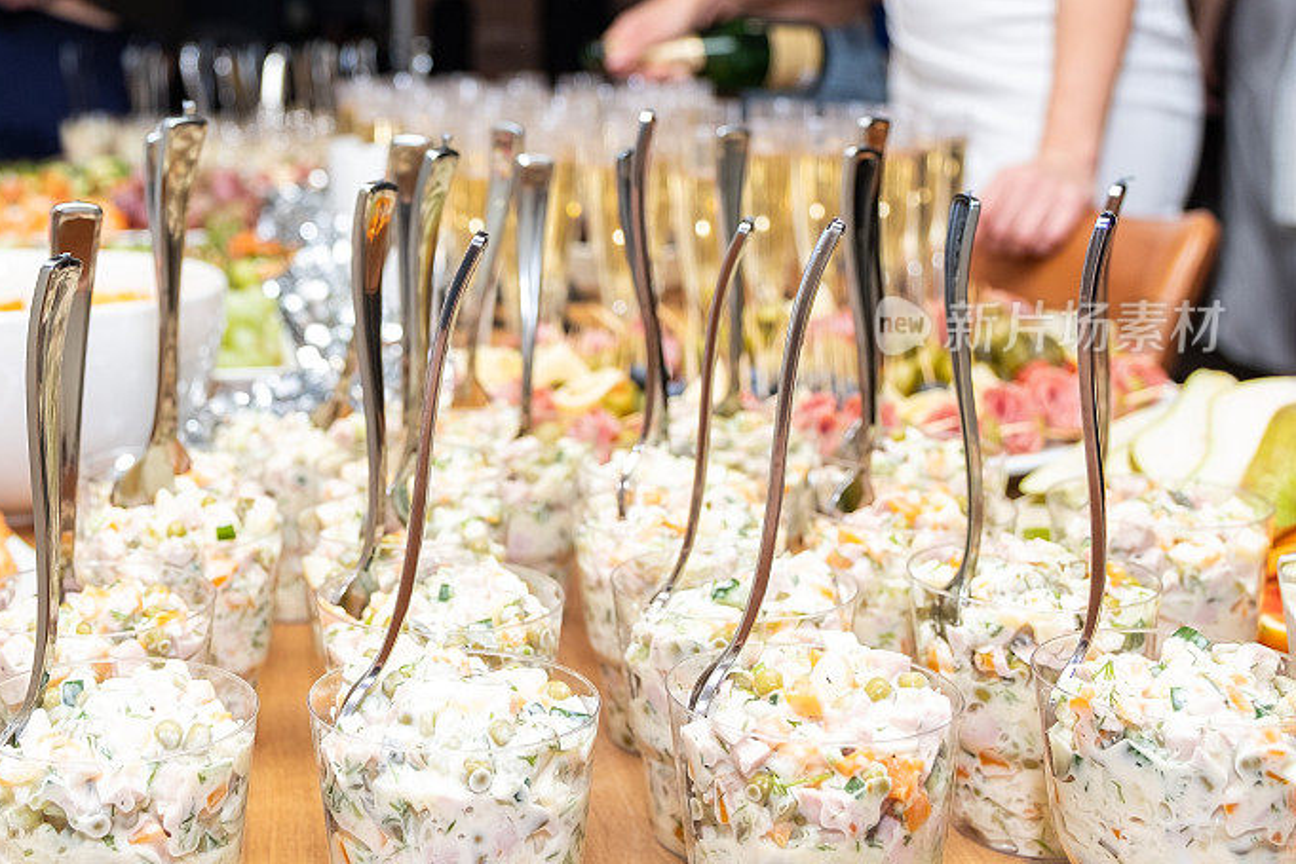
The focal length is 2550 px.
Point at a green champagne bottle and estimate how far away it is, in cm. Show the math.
Position in the image: (742, 56)
Opposite edges: (586, 56), (825, 56)
Size in the image = 825 - 586 = 239 px
Physical size ~ 28.0 cm
Depth = focal length * physical size / size in the image = 2550 * 28.0 / 239 = 298.7 cm
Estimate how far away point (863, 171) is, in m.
1.530
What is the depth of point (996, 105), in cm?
289.7
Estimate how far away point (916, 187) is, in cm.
225.8
